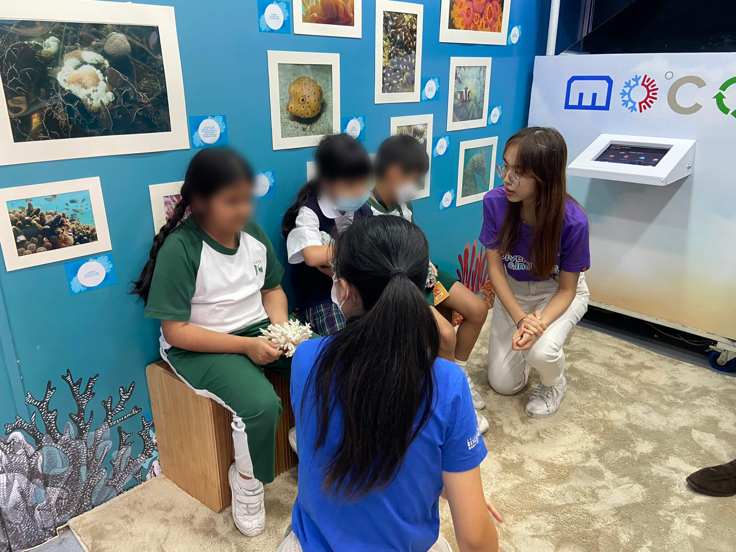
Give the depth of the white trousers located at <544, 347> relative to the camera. 2.16 meters
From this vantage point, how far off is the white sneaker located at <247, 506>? 1.76 meters
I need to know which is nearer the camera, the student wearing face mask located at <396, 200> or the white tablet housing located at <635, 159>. the student wearing face mask
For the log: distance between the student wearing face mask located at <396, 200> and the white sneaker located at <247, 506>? 0.96 meters
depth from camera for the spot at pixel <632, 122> 2.56 meters
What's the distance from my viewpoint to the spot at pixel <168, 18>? 1.70 meters
